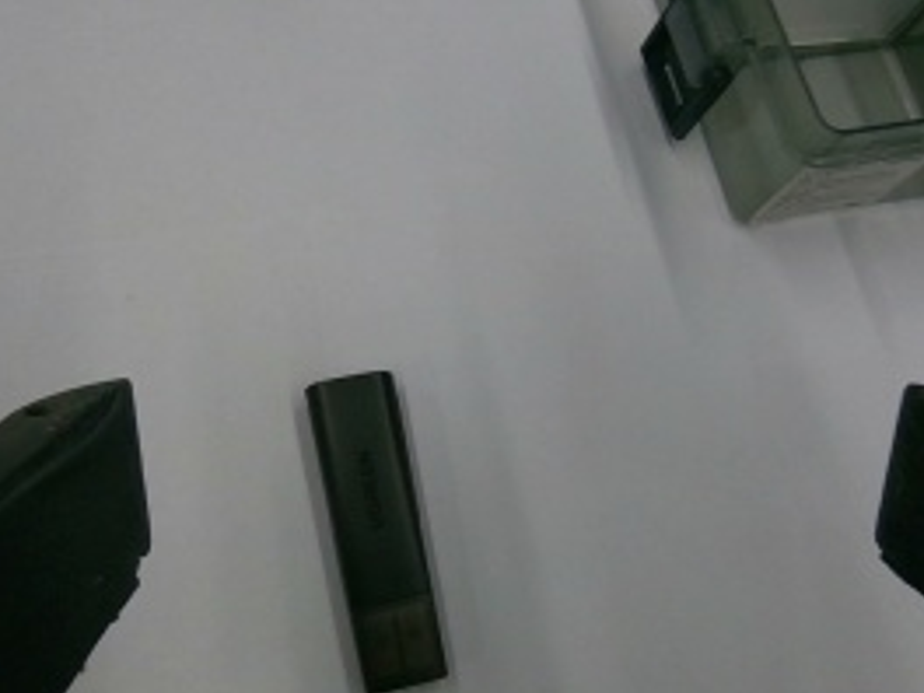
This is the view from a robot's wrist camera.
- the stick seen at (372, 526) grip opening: 16 mm
